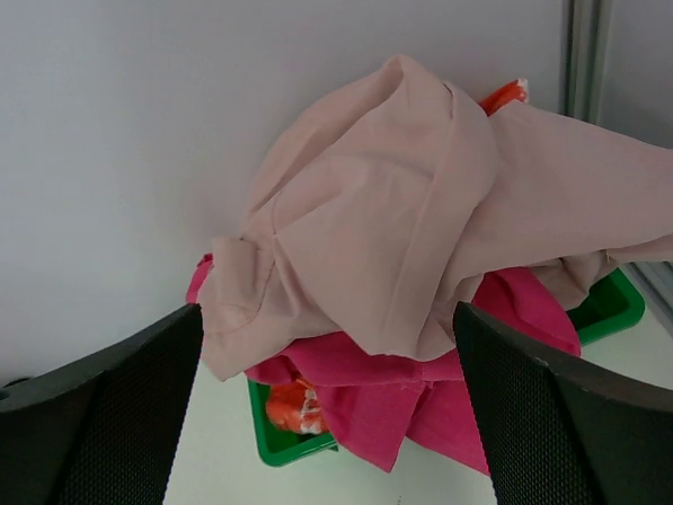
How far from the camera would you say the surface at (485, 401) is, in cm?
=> 12.2
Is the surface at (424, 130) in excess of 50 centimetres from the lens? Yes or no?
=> No.
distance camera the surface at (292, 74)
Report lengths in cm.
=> 39.0
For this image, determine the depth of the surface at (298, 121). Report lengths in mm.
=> 420
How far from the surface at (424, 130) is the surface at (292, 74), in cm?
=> 15.3
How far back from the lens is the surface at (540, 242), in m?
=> 0.283
